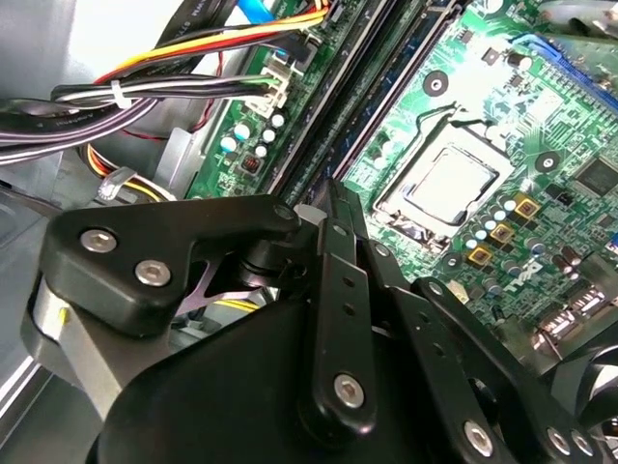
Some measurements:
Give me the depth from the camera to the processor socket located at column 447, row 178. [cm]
about 20.1 cm
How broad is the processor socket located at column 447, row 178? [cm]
about 6.6 cm
